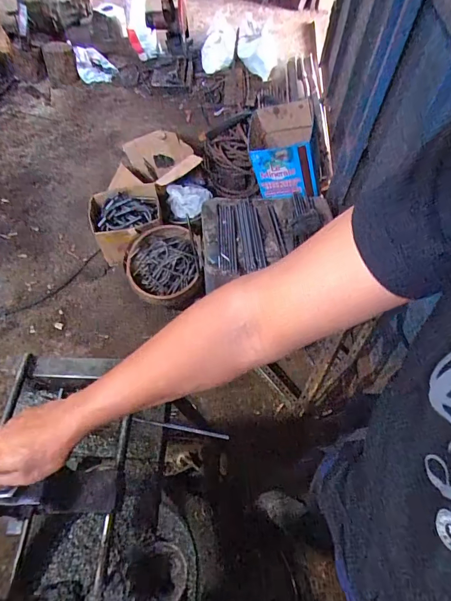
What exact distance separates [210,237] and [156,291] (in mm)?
361

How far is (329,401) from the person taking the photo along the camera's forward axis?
1.419 m

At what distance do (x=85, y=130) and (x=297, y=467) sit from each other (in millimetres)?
2395

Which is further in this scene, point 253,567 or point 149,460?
point 253,567

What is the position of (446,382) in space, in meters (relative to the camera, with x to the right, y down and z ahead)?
(0.142, 0.053, 0.243)

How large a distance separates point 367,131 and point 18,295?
1.565 m

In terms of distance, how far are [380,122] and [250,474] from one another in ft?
4.341

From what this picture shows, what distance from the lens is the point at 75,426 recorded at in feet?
1.282

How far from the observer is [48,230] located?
1.865 m

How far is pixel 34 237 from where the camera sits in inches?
72.87

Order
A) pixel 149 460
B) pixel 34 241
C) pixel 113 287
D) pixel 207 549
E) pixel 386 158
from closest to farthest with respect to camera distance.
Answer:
pixel 149 460, pixel 207 549, pixel 386 158, pixel 113 287, pixel 34 241

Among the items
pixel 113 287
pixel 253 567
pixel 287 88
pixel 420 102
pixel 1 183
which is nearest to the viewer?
pixel 253 567

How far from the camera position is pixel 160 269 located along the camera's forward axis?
1533 millimetres

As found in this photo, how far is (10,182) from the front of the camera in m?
2.122

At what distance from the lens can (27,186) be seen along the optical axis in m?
2.058

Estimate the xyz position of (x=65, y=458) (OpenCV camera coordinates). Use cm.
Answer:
(-17.3, 17.1, 41.0)

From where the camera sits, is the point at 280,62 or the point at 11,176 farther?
the point at 280,62

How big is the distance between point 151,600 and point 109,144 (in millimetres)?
2385

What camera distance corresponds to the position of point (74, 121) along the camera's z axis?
2.520m

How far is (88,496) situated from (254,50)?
2737 mm

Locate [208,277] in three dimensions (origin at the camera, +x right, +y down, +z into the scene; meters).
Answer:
(-0.060, -0.078, 1.302)

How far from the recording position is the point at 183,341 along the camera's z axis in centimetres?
33.6

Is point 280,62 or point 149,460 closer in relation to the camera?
point 149,460
